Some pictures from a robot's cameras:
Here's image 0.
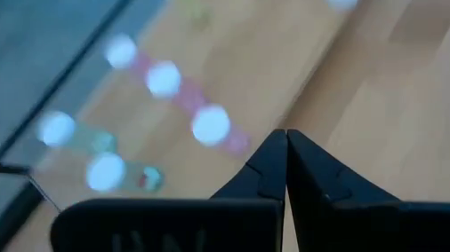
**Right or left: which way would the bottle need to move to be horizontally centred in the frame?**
Right.

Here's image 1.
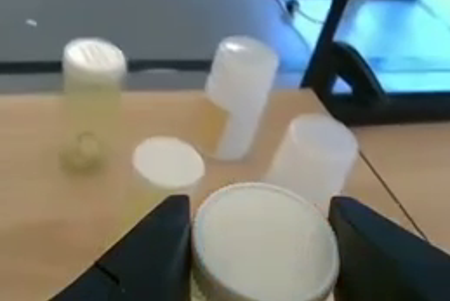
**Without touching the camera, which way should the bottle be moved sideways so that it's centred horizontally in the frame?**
Right.

